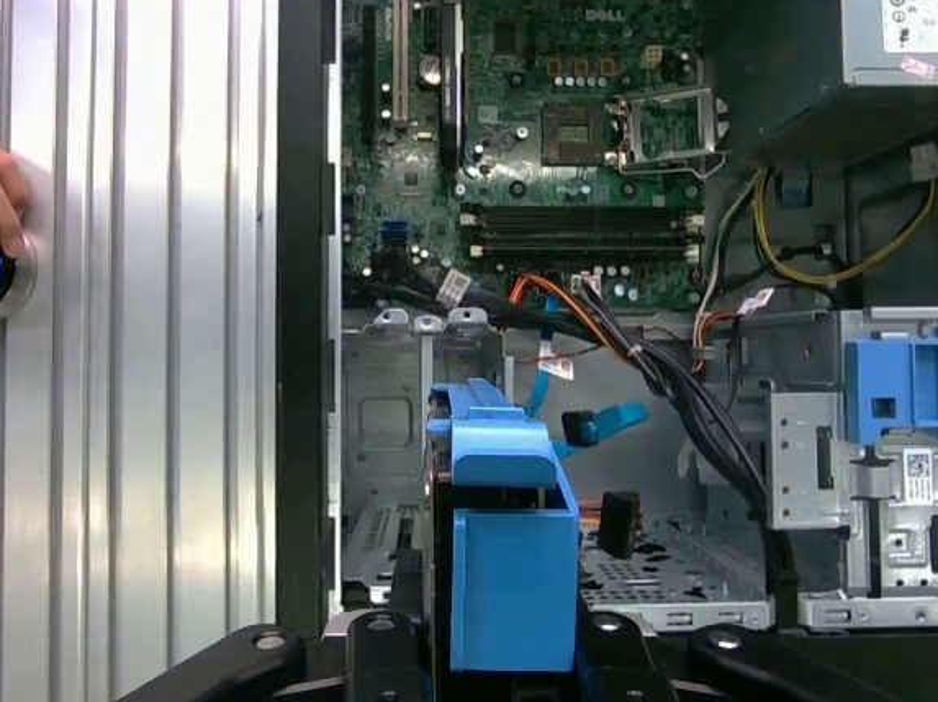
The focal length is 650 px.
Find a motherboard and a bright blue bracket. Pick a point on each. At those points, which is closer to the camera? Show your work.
Motherboard: at (529, 112), depth ≈ 43.9 cm
Bright blue bracket: at (907, 382), depth ≈ 28.1 cm
Comparison: 28.1 < 43.9
Closer to the camera: bright blue bracket
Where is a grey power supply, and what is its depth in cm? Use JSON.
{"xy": [838, 28], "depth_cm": 30.1}
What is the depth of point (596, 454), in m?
0.45
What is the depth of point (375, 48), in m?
0.44
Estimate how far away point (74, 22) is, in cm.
45.5
